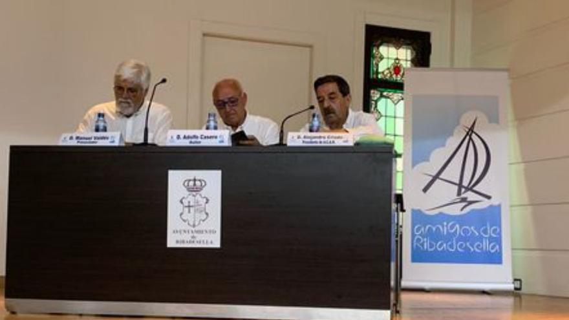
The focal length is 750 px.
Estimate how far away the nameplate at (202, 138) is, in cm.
271.9
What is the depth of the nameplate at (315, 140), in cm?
266.8
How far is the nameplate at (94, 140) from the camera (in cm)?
276.0
